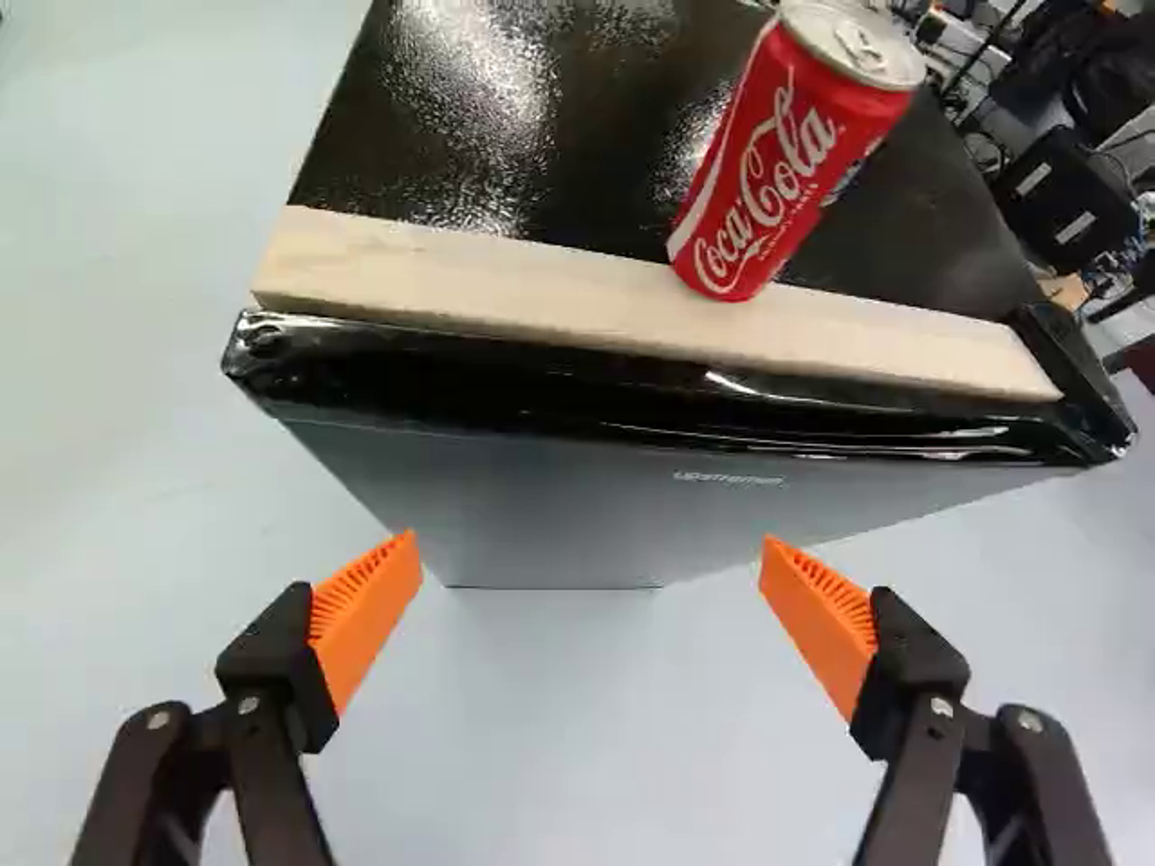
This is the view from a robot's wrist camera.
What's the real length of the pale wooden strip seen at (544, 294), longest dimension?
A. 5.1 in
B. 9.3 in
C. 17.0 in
C.

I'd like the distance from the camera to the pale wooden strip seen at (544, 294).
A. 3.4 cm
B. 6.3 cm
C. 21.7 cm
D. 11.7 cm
C.

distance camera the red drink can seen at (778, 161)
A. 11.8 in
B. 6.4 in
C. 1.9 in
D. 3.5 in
B.

